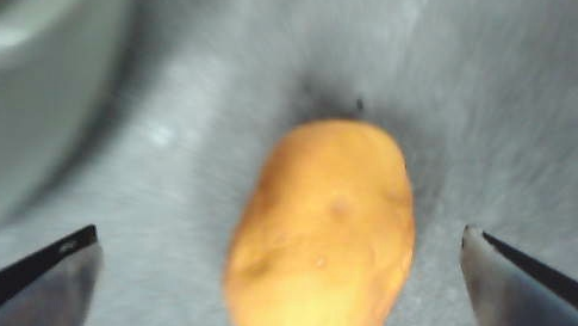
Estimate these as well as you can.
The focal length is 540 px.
Input: In the approach direction, what's the distance between the fingertips and the potato at <322, 244>?
Output: approx. 3.5 cm
Input: Can you confirm the potato at <322, 244> lies to the right of the end effector? (yes/no)
Output: yes
Input: In the gripper's own frame, where vertically is the potato at <322, 244> compared with the gripper's line of pointing?
Output: down 2.4 cm
